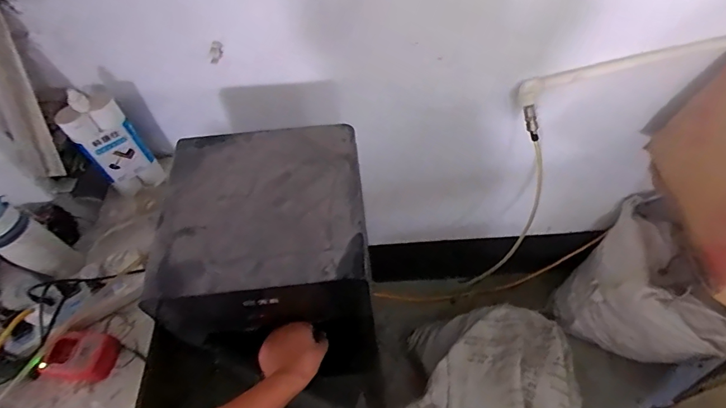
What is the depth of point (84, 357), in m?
0.715
